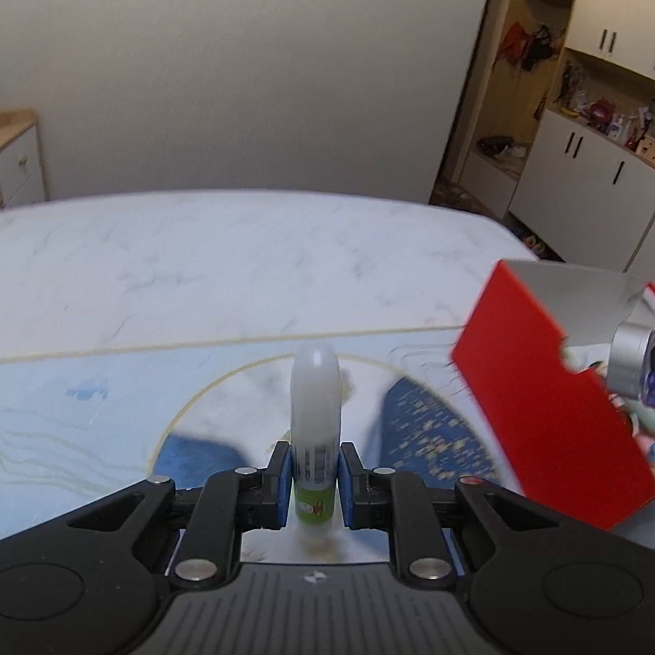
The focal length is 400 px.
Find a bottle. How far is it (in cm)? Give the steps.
Position in the image: (316, 374)
Endpoints: (291, 439), (340, 439)
Size in the image = 340 - 291 = 49 px
Actual size ~ 1.6 cm
Distance from the camera = focal length * actual size / size in the image = 400 * 1.6 / 49 = 13.1 cm
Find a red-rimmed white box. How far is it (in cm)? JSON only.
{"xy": [571, 452], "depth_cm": 21.5}
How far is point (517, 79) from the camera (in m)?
2.143
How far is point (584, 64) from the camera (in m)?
1.521
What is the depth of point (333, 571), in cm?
6.1
